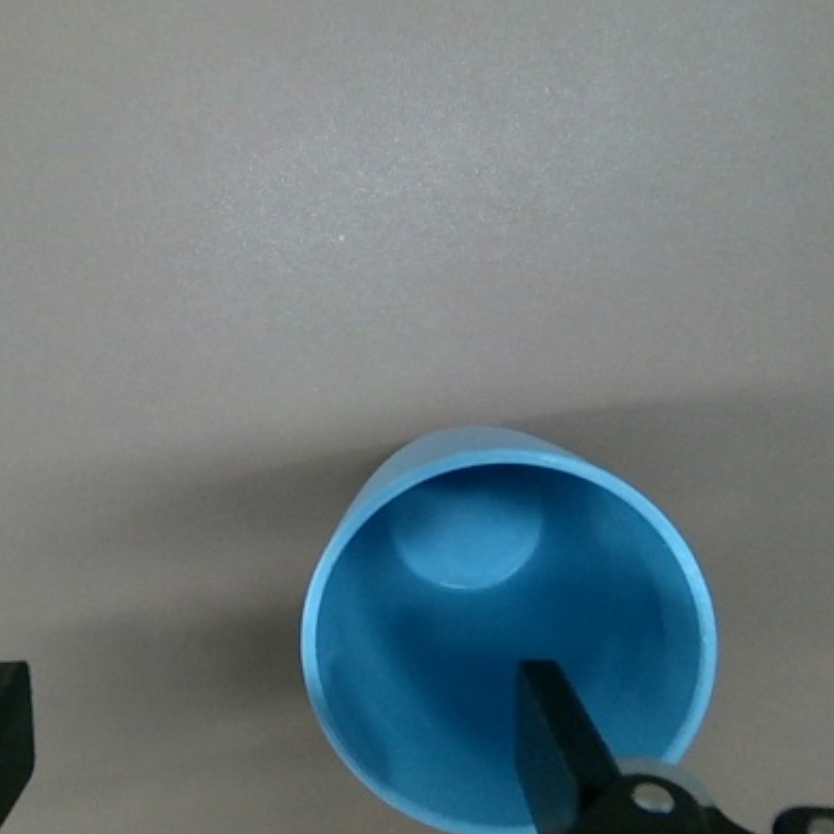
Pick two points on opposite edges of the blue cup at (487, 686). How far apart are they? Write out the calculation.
Actual span ≈ 8.8 cm
Opposite edges: (421, 820), (597, 468)
Span in the image = √((597 - 421)² + (820 - 468)²) = 394 px
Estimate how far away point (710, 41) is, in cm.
23.3
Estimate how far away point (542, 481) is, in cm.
24.7
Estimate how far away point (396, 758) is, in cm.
19.2
